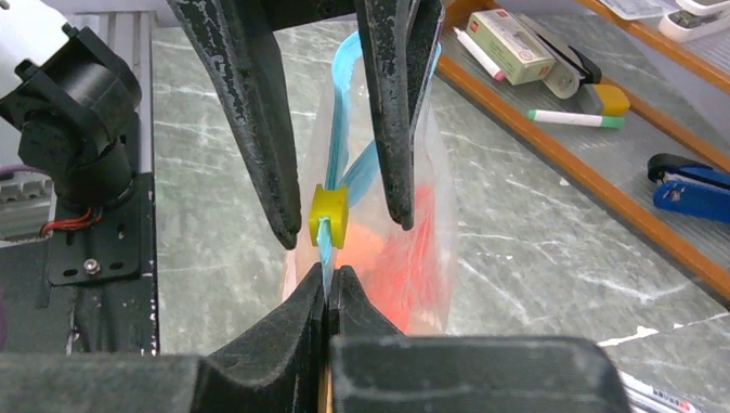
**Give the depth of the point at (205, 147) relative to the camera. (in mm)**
approx. 487 mm

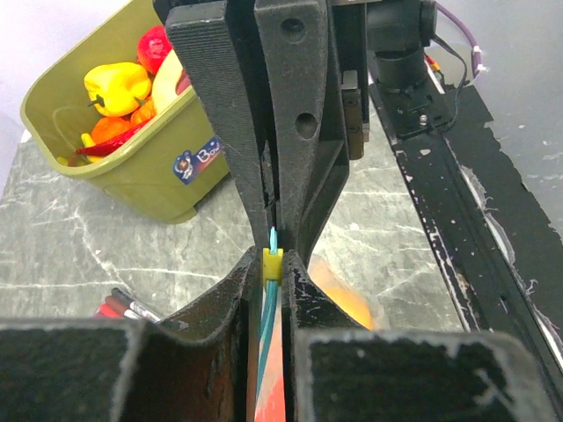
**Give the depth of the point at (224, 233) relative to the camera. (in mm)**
approx. 509 mm

